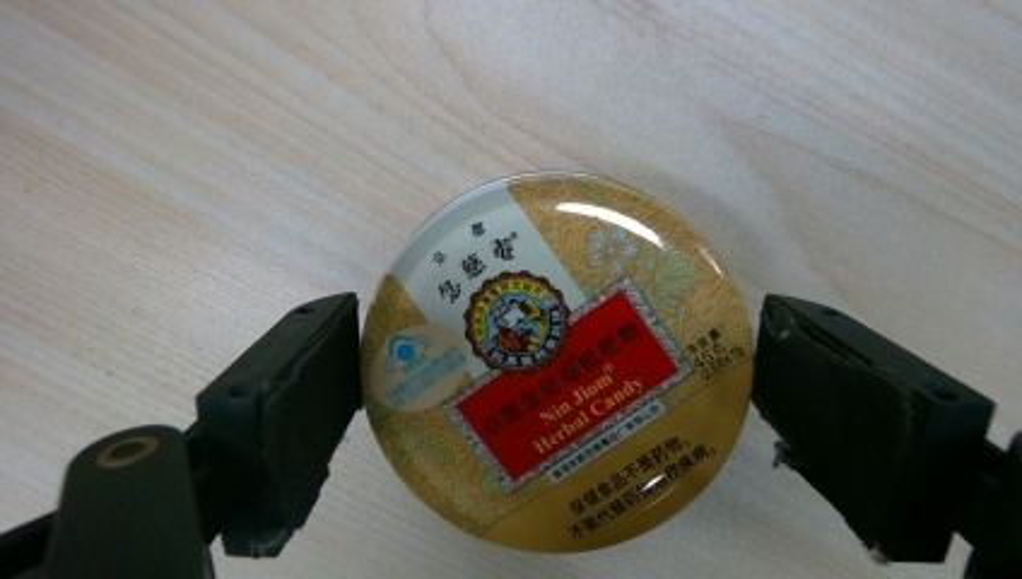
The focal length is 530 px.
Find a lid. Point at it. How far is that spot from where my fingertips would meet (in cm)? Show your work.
Where the fingertips would meet: at (551, 319), depth: about 11.2 cm
Lid: at (558, 341), depth: about 9.1 cm
Forward = object depth - fingertip depth = 9.1 - 11.2 = -2.1 cm
Right of the fingertips: about -0.1 cm
Down from the fingertips: about 0.3 cm
Straight-line distance = sqrt(forward^2 + right^2 + down^2) = sqrt((-2.1)^2 + (-0.1)^2 + 0.3^2) = 2.1 cm
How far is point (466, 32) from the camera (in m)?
0.106
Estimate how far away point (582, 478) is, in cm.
9.5
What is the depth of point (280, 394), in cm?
6.4
